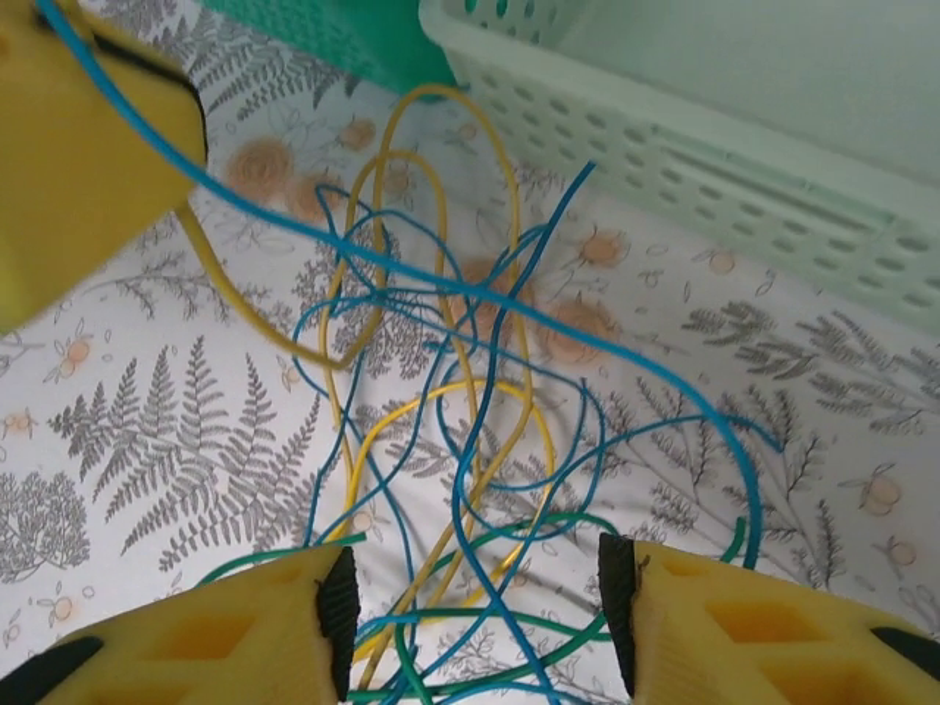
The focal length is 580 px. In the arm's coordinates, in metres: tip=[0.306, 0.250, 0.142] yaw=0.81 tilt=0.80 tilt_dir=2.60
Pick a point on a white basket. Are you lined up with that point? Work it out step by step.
White basket: at (798, 154)
Where the gripper would land if lowered straight down: (556, 559)
Gap right in the image ≈ 0.079 m
Gap up in the image ≈ 0.101 m
Image right, in the arm's axes = (cos(yaw), sin(yaw)) = (cos(0.81), sin(0.81)) = (0.689, 0.724)
Image up, in the arm's axes = (-sin(yaw), cos(yaw)) = (-0.724, 0.689)
Move = gap right × image right + gap up × image up = 0.079 × (0.689, 0.724) + 0.101 × (-0.724, 0.689) = (-0.019, 0.127) m
Goal = tip + move = (0.306, 0.250) + (-0.019, 0.127) = (0.287, 0.377) m
Length of the move = √((-0.019)² + 0.127²) = 0.128 m
Lined up (within 0.02 m)? 0.128 ≥ 0.02, so no
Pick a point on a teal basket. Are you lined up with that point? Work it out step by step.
Teal basket: at (370, 37)
Where the gripper would land if lowered straight down: (556, 559)
Gap right in the image ≈ -0.051 m
Gap up in the image ≈ 0.190 m
Image right, in the arm's axes = (cos(yaw), sin(yaw)) = (cos(0.81), sin(0.81)) = (0.689, 0.724)
Image up, in the arm's axes = (-sin(yaw), cos(yaw)) = (-0.724, 0.689)
Move = gap right × image right + gap up × image up = -0.051 × (0.689, 0.724) + 0.190 × (-0.724, 0.689) = (-0.173, 0.094) m
Goal = tip + move = (0.306, 0.250) + (-0.173, 0.094) = (0.133, 0.344) m
Length of the move = √((-0.173)² + 0.094²) = 0.197 m
Lined up (within 0.02 m)? 0.197 ≥ 0.02, so no
